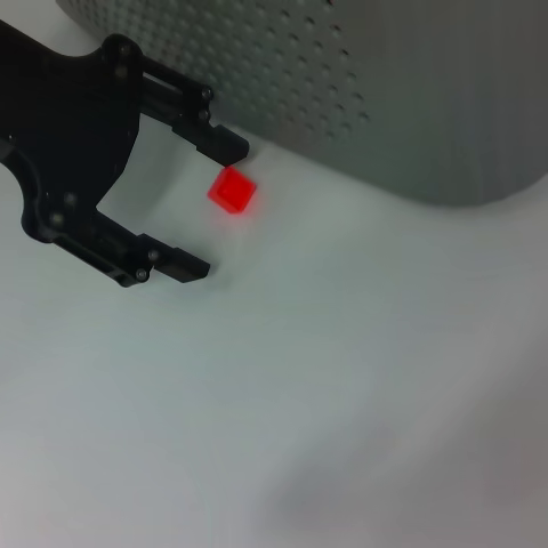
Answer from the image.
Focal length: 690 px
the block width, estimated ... 0.02 metres.
